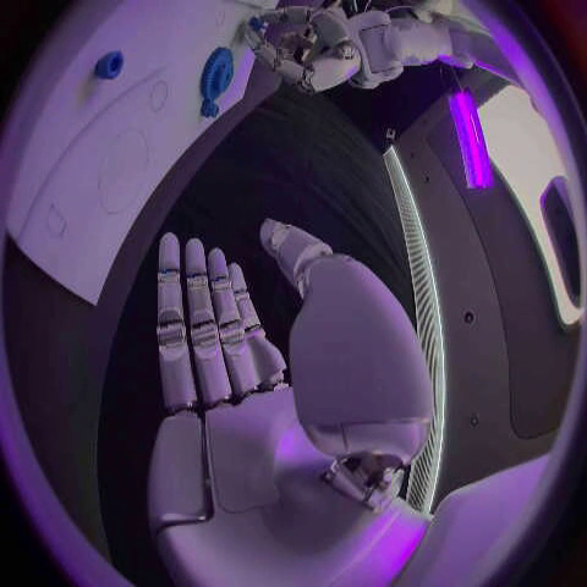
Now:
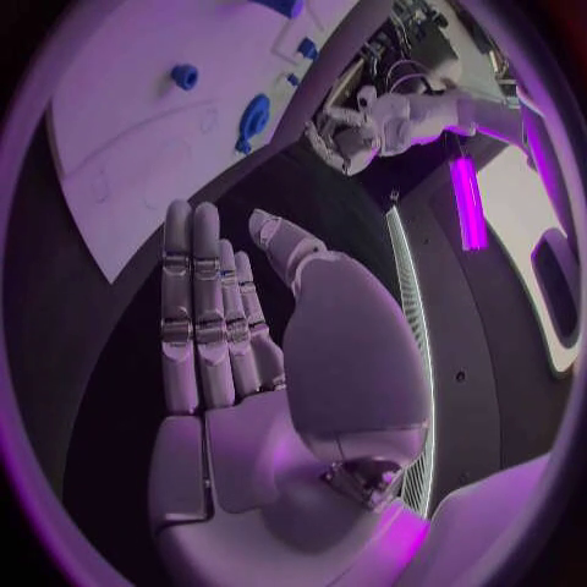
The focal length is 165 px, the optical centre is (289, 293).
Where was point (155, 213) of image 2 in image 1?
[124, 215]
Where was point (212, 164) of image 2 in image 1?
[177, 140]
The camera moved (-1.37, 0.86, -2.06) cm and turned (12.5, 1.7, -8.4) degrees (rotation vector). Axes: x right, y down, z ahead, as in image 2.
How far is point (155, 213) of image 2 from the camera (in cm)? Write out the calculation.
Same point in image 1: (124, 215)
Lens distortion: too large to triangulate
Depth ≈ 13.9 cm
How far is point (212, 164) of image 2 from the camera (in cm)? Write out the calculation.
Same point in image 1: (177, 140)
Lens distortion: too large to triangulate
Depth ≈ 19.1 cm
